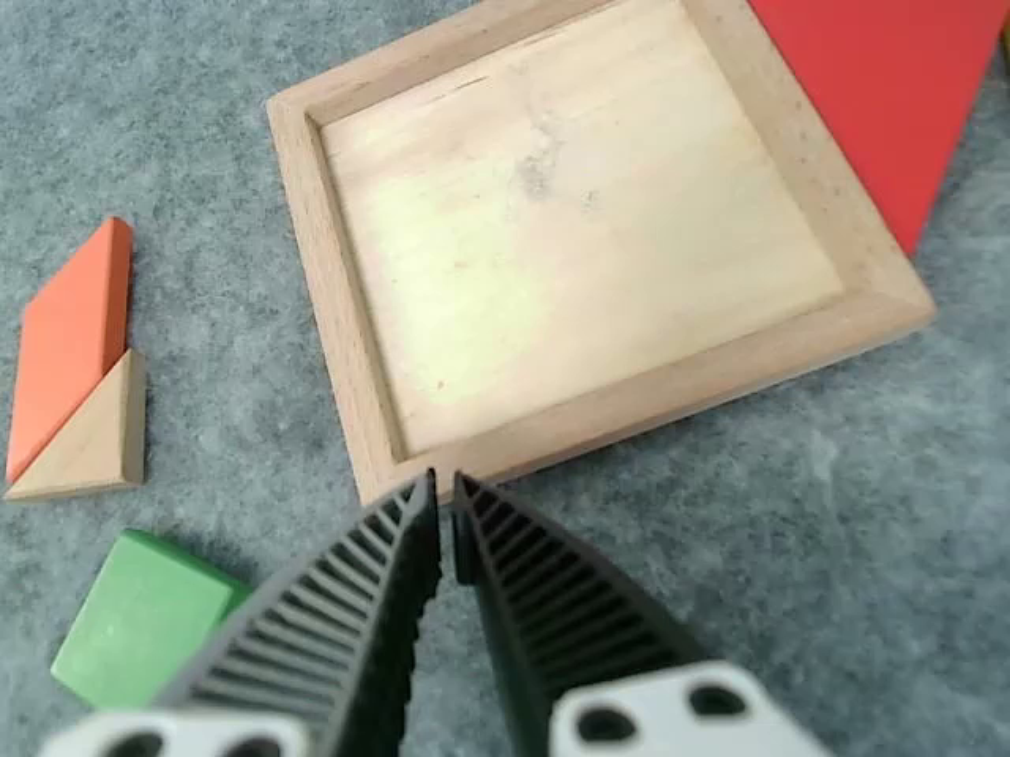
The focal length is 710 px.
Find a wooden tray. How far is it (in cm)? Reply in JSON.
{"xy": [584, 221], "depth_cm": 16.2}
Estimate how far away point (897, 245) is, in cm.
13.6
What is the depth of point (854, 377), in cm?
13.6
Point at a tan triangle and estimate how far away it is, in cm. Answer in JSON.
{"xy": [97, 453], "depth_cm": 16.8}
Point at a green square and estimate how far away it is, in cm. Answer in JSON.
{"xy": [155, 603], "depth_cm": 15.5}
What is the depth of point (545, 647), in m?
0.09
